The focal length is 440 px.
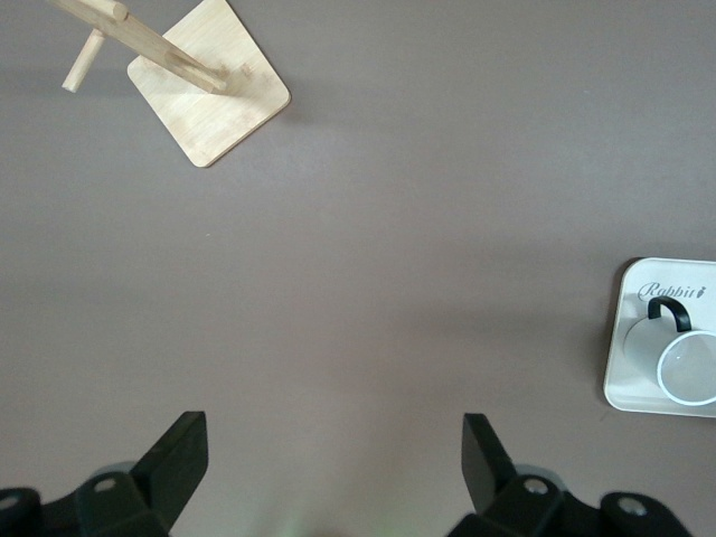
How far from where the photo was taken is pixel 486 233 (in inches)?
23.09

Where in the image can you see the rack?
(207,94)

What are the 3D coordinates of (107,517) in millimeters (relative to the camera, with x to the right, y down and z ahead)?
(-54, 52, 92)

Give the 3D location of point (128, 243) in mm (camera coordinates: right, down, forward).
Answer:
(-333, -43, 615)

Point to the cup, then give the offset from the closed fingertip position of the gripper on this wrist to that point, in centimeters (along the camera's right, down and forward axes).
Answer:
(682, 358), offset (45.8, 5.7, 43.4)

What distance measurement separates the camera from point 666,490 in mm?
640

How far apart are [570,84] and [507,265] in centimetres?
24.3

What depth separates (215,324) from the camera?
63.0 cm

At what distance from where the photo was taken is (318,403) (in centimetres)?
64.3

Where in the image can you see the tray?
(625, 386)

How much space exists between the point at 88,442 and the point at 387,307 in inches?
20.36

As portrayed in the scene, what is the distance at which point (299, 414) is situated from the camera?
64.8 centimetres

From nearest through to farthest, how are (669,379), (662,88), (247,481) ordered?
(662,88), (669,379), (247,481)

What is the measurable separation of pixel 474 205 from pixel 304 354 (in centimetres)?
31.7

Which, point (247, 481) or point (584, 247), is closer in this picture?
point (584, 247)

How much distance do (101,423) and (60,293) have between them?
21.0 centimetres

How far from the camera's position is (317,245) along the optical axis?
60.1 cm

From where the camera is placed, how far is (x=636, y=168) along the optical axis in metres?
0.56

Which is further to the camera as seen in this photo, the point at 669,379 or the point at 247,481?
the point at 247,481

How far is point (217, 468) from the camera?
671mm
